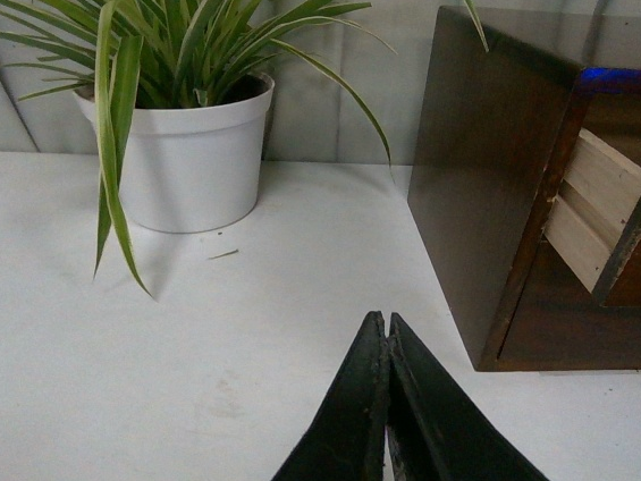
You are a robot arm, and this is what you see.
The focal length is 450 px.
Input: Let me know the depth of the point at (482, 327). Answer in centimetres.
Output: 30.5 cm
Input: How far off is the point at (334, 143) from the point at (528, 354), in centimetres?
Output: 37.1 cm
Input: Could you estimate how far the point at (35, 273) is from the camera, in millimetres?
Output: 396 mm
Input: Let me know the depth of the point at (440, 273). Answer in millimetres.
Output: 405 mm
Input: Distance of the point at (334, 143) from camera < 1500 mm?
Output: yes
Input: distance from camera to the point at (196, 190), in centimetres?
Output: 42.6 cm
